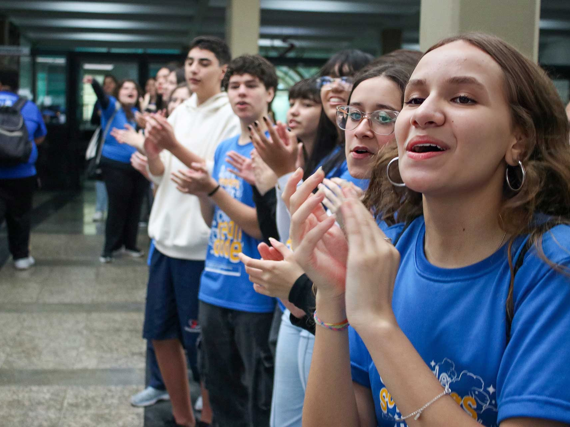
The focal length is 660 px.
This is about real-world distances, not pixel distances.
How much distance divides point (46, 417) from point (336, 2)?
1204 centimetres

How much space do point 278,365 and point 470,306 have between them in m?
1.27

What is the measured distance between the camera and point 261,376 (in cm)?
279

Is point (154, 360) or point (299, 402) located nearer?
point (299, 402)

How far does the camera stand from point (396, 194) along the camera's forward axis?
1.43 metres

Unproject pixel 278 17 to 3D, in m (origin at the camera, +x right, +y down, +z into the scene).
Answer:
(-0.14, -4.68, 15.80)

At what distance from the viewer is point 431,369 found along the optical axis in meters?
1.12

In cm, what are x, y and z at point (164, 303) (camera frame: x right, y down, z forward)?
(-63, 47, 349)

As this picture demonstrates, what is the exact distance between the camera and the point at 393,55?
2011mm

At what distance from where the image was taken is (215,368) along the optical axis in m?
2.95

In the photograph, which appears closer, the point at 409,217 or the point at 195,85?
the point at 409,217

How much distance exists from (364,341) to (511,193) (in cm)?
37

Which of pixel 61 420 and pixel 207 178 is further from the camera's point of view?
pixel 61 420

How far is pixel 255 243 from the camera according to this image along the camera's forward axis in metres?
2.86

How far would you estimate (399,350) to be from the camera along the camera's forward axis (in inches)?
41.0

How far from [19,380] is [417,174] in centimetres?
369

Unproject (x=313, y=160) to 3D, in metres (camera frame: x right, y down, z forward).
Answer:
(0.11, -0.20, 2.52)

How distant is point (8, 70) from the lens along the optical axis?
659cm

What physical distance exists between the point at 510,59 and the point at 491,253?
33cm

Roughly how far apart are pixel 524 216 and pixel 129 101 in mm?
6361

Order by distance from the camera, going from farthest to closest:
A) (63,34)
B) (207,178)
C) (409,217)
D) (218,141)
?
(63,34), (218,141), (207,178), (409,217)

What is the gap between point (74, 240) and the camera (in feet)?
28.9

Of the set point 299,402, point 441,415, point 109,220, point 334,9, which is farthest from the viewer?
point 334,9
